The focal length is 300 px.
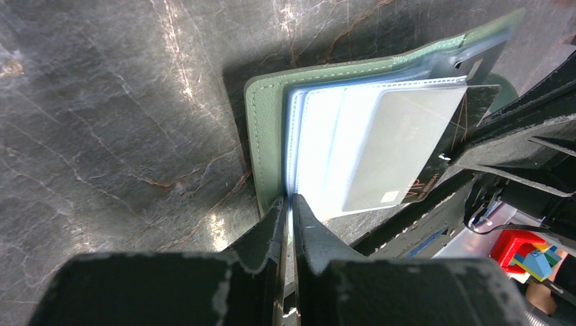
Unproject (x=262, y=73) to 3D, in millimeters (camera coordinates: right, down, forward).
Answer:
(-12, -35, 112)

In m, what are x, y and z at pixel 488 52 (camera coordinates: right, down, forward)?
(0.088, -0.050, 0.131)

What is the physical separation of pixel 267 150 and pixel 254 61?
3.5 cm

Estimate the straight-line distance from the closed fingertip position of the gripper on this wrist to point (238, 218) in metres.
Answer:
0.027

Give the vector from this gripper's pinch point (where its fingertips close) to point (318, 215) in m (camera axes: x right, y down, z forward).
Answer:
(0.016, 0.010, 0.013)

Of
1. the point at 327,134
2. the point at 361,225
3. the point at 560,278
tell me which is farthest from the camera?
the point at 560,278

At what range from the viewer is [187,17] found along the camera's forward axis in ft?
0.286

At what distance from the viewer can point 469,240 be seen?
0.514 m

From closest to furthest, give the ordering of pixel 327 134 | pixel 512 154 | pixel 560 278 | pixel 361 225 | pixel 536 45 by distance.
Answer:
pixel 327 134 → pixel 512 154 → pixel 361 225 → pixel 536 45 → pixel 560 278

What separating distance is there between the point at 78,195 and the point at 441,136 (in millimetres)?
147

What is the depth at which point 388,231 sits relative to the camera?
280mm

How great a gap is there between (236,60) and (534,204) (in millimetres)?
448

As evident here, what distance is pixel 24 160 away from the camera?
0.260ft

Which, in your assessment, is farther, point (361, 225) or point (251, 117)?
point (361, 225)

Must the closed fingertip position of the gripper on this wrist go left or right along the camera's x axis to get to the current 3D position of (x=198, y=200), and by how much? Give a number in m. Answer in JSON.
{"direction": "left", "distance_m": 0.037}

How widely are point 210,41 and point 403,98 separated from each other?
2.96 inches

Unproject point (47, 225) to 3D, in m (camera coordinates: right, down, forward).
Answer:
(-0.076, 0.019, 0.090)

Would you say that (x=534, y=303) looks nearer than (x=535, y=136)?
No

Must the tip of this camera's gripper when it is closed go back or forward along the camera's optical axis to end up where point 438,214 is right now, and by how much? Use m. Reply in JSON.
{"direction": "forward", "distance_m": 0.185}

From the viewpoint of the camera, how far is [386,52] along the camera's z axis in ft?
0.491

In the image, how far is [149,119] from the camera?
9.4 centimetres

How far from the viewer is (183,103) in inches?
3.87

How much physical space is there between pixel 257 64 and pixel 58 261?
0.096m

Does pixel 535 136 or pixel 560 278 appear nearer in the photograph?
pixel 535 136

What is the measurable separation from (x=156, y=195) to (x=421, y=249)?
32.6cm

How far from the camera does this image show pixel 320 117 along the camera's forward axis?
116mm

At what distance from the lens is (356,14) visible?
0.413 feet
